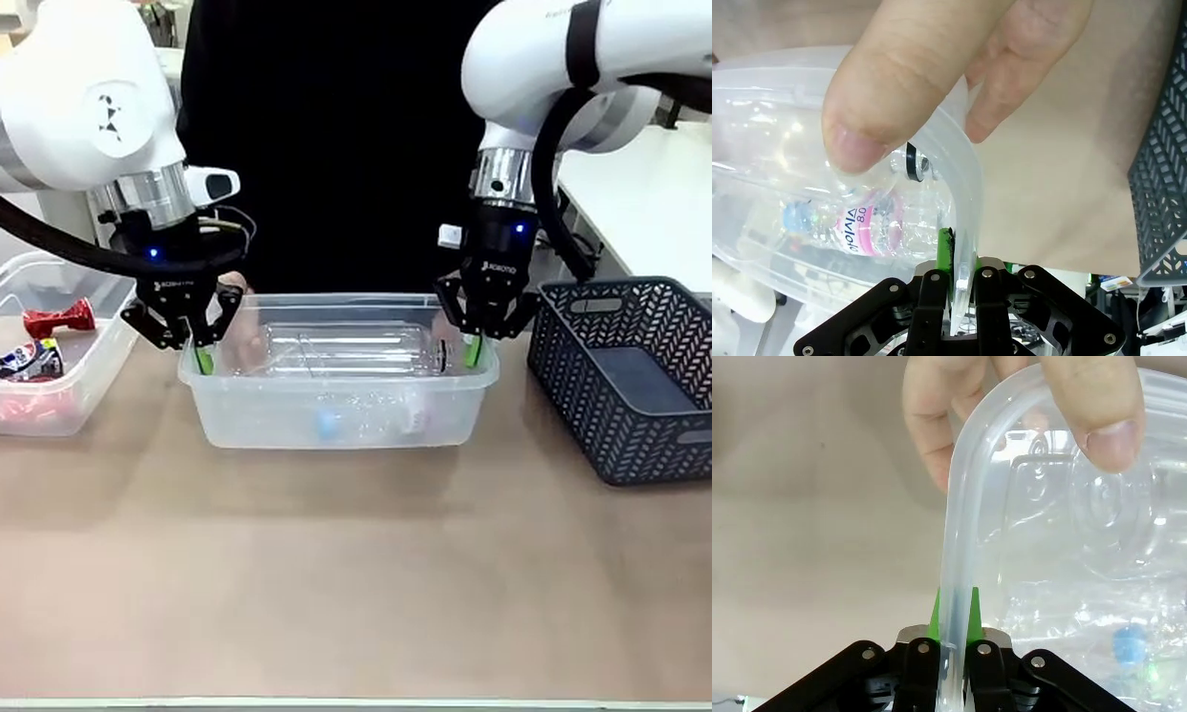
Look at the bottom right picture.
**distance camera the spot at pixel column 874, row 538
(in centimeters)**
~28.3 cm

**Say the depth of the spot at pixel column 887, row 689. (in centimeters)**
~10.6 cm

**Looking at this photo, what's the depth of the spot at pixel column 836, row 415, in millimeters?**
~226 mm

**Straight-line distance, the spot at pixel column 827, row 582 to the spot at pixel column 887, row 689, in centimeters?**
~21.3 cm

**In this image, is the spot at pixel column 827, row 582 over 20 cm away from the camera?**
yes

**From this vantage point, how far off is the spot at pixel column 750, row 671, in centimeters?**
~35.5 cm

